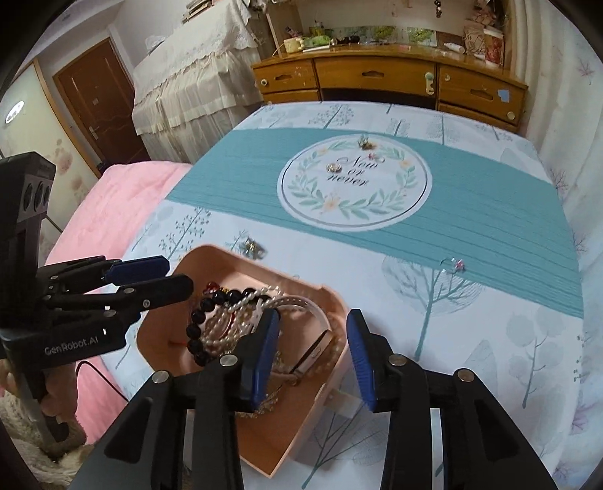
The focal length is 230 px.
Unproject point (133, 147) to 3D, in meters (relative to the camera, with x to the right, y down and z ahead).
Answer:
(-2.348, -1.402, 2.427)

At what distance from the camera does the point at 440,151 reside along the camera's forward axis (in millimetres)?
290

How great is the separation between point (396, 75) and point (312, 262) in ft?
2.834

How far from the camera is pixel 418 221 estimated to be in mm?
228

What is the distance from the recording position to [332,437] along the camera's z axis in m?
0.132

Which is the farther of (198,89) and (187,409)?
(198,89)

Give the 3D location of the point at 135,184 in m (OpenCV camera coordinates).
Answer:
(-0.752, -0.284, 0.837)

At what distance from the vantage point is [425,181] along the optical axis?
0.259 m

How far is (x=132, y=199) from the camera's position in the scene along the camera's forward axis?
75.8 centimetres

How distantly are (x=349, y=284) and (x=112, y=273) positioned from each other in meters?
0.206

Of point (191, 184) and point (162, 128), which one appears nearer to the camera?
point (191, 184)

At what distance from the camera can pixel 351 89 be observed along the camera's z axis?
813 millimetres

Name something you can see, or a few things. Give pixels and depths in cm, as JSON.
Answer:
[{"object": "bedspread", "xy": [492, 340], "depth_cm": 13.7}]

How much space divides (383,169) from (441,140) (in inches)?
5.60

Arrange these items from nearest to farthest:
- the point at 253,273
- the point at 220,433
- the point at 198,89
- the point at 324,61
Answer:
1. the point at 220,433
2. the point at 253,273
3. the point at 324,61
4. the point at 198,89

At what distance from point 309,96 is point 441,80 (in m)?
0.592

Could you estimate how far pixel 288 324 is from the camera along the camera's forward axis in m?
0.195

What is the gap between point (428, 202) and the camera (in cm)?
23.9
